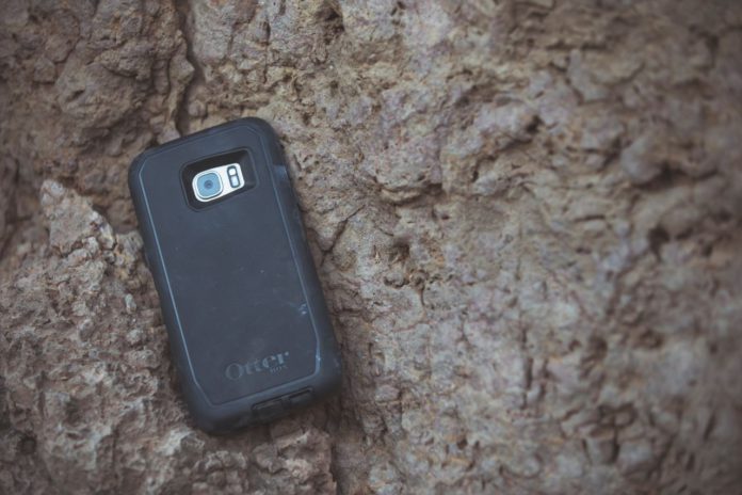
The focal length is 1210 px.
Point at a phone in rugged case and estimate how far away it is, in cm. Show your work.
Position in the image: (234, 274)
Edges: (197, 133), (270, 419)
Span in the image = √((270 - 197)² + (419 - 133)²) = 295 px
Physical span ≈ 15.2 cm
Distance from the camera = focal length × physical span / span in the image = 1210 × 15.2 / 295 = 62.3 cm
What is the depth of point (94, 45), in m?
0.664
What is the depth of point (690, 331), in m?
0.552
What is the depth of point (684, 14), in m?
0.553
